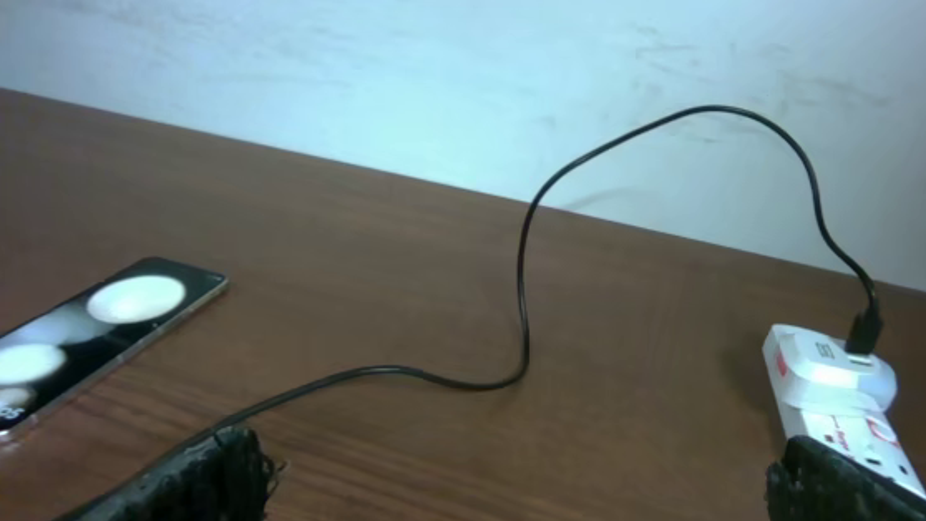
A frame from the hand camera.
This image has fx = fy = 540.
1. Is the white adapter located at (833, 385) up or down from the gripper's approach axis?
down
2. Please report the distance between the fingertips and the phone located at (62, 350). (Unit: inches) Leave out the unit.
14
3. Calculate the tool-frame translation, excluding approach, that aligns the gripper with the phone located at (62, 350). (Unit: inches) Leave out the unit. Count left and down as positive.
[11, 4]
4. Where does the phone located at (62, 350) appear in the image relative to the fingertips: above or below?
above
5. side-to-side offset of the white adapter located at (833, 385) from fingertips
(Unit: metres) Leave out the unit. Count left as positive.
-0.19
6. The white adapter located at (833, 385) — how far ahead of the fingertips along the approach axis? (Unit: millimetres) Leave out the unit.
201
